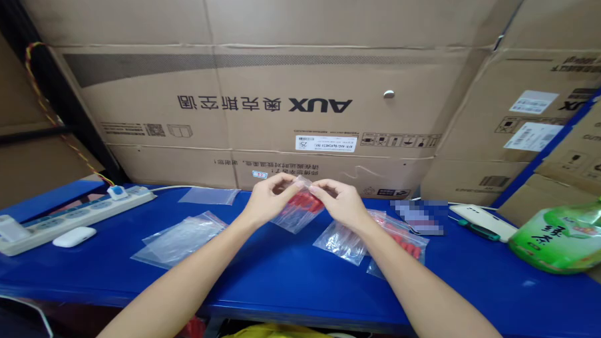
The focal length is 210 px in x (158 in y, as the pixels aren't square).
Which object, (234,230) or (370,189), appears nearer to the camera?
(234,230)

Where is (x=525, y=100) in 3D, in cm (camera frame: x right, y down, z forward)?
(45.9, -18.1, 48.0)

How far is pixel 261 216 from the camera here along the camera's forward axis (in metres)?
0.341

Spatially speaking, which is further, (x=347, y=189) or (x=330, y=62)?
(x=330, y=62)

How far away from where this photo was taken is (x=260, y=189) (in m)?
0.369

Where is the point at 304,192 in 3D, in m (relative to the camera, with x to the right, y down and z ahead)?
(0.008, 0.061, 0.402)

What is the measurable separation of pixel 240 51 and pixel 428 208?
66.3 centimetres

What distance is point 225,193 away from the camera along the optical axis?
1.985ft

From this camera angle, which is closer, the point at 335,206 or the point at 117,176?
the point at 335,206

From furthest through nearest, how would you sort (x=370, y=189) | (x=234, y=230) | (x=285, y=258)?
(x=370, y=189)
(x=285, y=258)
(x=234, y=230)

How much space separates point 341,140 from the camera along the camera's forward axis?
0.526 m

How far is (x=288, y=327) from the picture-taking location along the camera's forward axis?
35.5cm

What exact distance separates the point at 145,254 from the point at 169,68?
49.6 cm

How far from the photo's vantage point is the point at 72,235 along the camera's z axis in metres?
0.400

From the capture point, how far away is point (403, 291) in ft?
0.899

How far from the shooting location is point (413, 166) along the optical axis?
56.7 cm

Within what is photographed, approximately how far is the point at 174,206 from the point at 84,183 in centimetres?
36.3

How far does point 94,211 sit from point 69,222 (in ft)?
0.163

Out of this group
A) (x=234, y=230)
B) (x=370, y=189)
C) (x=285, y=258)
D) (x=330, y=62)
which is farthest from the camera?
(x=370, y=189)

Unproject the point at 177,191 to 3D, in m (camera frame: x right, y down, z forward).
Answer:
(-0.370, 0.090, 0.618)

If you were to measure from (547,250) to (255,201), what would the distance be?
0.534 m

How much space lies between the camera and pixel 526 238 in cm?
41.3

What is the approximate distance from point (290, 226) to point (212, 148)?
1.127 ft
